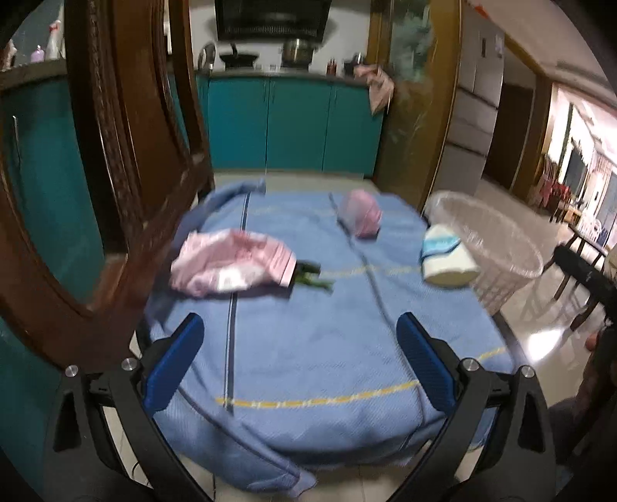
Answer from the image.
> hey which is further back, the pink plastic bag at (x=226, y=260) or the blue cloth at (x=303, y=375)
Between the pink plastic bag at (x=226, y=260) and the blue cloth at (x=303, y=375), the more distant from the lens is the pink plastic bag.
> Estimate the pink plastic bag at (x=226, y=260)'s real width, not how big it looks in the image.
The real-world width of the pink plastic bag at (x=226, y=260) is close to 67 mm.
